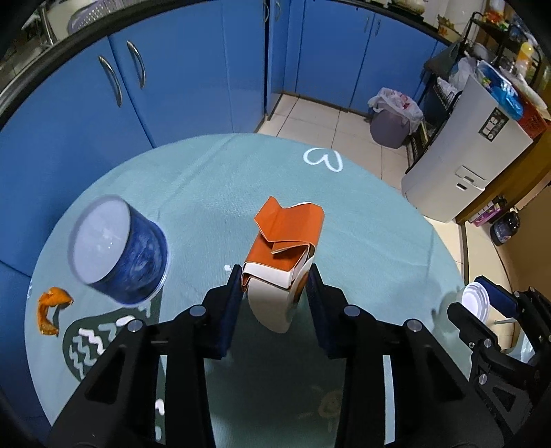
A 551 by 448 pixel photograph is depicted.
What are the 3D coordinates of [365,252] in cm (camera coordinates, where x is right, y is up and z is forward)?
(7.6, -2.6, 16.5)

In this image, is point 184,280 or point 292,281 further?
point 184,280

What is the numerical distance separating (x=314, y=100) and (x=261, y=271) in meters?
1.46

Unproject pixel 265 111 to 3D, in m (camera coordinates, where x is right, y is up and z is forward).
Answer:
(-0.054, 0.614, 1.075)

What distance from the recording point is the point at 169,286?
0.484ft

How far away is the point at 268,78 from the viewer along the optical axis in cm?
88.4

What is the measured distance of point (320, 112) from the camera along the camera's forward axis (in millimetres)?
1216

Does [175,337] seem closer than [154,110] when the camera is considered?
Yes

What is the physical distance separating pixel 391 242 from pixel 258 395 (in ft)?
0.54

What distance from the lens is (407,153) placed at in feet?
3.61

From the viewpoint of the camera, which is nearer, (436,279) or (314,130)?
(436,279)

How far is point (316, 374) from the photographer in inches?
4.75

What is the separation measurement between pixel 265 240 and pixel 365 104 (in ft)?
4.57

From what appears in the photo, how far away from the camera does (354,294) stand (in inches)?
5.86

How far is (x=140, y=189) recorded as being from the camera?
0.19 m

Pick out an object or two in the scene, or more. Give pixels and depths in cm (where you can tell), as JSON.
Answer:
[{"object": "cup", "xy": [116, 253], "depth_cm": 10.5}, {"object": "orange carton", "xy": [283, 248], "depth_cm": 10.4}, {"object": "desk", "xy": [214, 179], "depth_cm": 19.7}, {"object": "peel", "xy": [43, 311]}, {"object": "bin", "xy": [393, 120], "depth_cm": 93.8}]

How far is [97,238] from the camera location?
0.364ft

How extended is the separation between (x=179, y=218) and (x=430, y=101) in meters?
1.37
